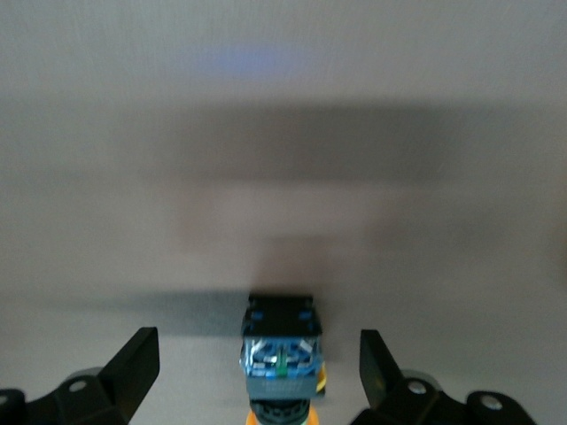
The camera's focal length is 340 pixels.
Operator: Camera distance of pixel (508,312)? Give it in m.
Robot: Approx. 0.170 m
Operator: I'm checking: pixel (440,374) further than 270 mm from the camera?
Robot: No
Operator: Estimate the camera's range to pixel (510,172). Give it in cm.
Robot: Approx. 14.0 cm
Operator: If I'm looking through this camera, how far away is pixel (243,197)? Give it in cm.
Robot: Approx. 14.3 cm
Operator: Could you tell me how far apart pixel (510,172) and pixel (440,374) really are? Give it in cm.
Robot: Approx. 11.5 cm
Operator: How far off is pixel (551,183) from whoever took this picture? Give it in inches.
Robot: Approx. 5.6 in
